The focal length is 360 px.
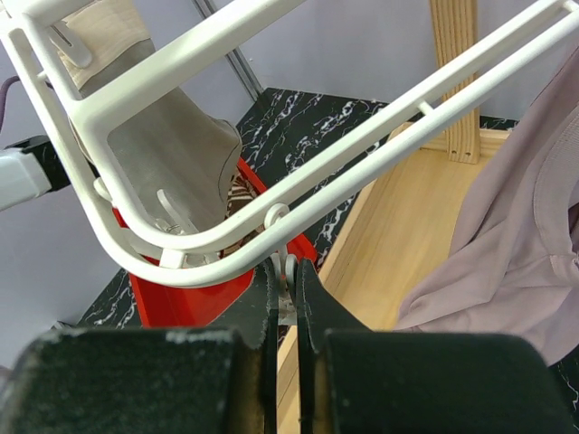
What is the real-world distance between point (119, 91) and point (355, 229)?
1.448ft

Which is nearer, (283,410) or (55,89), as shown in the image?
(55,89)

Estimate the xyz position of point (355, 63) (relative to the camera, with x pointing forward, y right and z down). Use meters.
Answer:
(0.697, 0.123, -0.311)

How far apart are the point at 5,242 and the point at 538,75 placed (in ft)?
3.06

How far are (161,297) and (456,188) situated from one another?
53.5 centimetres

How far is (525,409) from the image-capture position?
30mm

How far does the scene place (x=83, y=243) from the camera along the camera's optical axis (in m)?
0.75

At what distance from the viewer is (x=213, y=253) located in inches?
5.04

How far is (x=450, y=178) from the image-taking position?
57.4 centimetres

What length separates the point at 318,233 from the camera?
2.042 ft

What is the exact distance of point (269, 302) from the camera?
0.322 ft

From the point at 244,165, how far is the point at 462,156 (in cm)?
38.1

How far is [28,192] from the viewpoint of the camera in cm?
40.0

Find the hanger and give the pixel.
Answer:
(194, 267)

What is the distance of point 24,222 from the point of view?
0.66 metres

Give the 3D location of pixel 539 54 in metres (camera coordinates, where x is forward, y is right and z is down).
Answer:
(0.132, 0.093, -0.063)

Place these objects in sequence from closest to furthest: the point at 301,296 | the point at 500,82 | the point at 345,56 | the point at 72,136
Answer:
the point at 301,296
the point at 500,82
the point at 72,136
the point at 345,56

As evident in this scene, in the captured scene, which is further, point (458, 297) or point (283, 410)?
point (283, 410)
